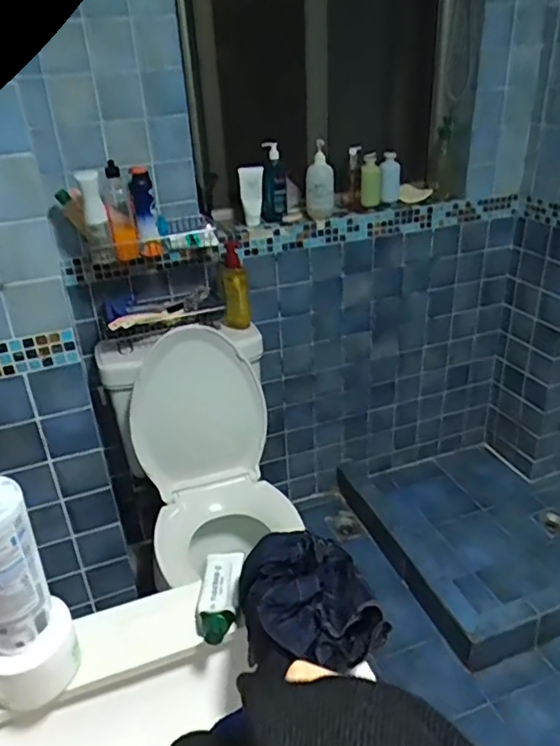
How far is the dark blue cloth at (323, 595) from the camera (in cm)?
59.8
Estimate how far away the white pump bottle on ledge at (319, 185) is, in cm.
159.3
